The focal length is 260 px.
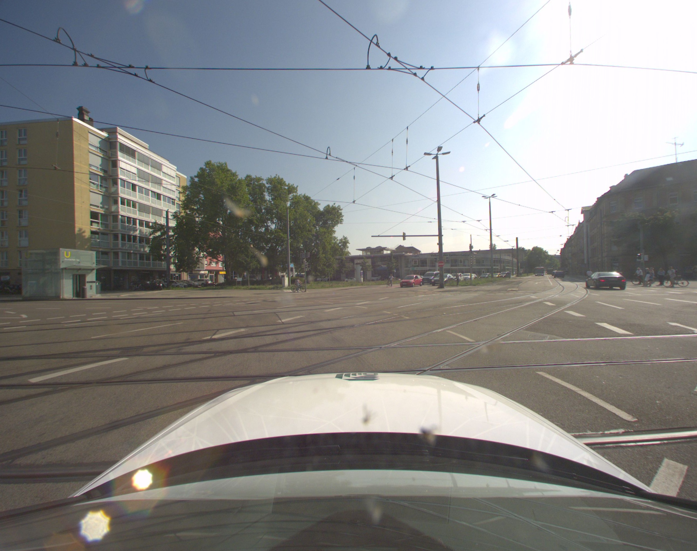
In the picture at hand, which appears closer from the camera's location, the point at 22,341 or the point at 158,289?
the point at 22,341

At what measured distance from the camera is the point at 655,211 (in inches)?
1755

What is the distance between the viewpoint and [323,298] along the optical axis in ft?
56.7

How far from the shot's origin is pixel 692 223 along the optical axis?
3928 centimetres

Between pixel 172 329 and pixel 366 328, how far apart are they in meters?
5.73

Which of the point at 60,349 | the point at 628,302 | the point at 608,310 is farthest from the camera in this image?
the point at 628,302

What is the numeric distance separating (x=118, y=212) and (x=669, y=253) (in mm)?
82811

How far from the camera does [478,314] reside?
9400 mm

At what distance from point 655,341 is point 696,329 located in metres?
2.31

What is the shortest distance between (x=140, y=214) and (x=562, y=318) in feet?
180

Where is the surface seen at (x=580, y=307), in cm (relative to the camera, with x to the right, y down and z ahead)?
(922, 134, 1058)

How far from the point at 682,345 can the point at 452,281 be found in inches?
1006

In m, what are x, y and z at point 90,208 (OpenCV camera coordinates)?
(-36.52, -8.92, 36.21)

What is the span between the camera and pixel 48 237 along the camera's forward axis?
113ft

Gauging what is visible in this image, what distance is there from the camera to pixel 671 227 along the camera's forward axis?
43539mm

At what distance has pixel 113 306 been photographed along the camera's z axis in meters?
15.0

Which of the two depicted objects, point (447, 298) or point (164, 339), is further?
point (447, 298)

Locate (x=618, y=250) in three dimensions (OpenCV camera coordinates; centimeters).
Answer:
(4842, -415, 4772)

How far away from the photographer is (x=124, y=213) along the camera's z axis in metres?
39.7

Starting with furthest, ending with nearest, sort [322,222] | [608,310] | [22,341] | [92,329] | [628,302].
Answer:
[322,222] → [628,302] → [608,310] → [92,329] → [22,341]

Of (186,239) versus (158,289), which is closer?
(158,289)

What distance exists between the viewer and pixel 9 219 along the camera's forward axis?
3501cm

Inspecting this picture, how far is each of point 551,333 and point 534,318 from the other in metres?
2.37
